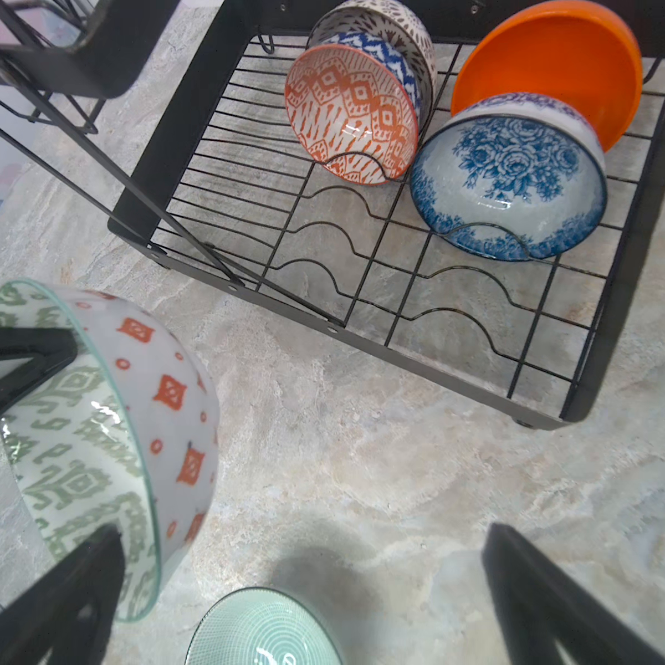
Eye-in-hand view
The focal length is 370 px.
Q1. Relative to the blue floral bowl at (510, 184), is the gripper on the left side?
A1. Yes

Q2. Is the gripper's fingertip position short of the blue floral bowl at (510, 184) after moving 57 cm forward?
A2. No

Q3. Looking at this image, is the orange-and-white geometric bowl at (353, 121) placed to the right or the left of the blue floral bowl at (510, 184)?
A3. Left

